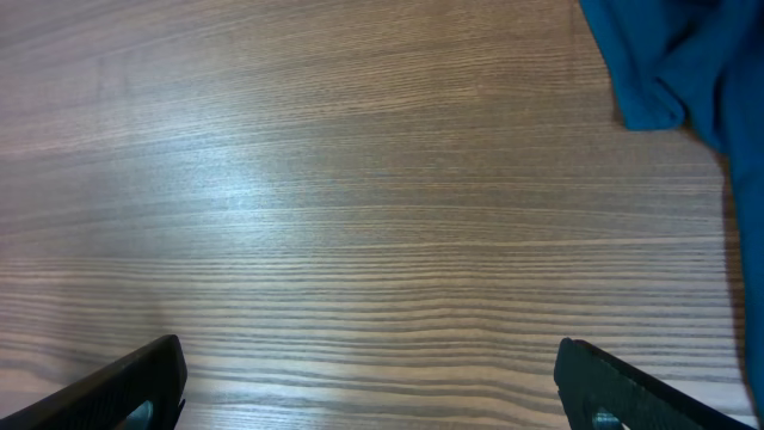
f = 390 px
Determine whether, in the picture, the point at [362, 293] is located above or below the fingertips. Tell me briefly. In the picture, the point at [362, 293] is above the fingertips.
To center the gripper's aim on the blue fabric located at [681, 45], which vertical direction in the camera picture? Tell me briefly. Needs to go up.
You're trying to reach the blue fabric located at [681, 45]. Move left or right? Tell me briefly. My answer: right.
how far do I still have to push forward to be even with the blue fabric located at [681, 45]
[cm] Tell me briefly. Around 22.1 cm to go.
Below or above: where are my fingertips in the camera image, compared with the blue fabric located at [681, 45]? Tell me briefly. The fingertips appear below the blue fabric located at [681, 45] in the camera image.
